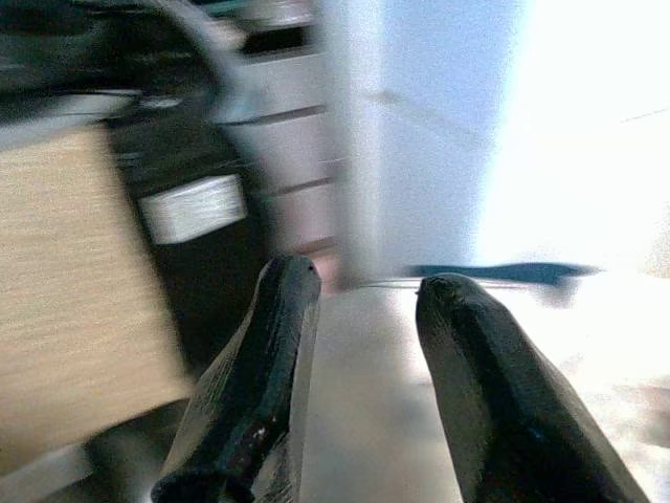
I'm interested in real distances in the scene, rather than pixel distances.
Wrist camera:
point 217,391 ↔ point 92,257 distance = 343 millimeters
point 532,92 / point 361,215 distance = 188 millimeters
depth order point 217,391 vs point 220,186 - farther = point 220,186
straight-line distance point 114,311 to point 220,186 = 148 millimeters
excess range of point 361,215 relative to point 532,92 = 170 millimeters
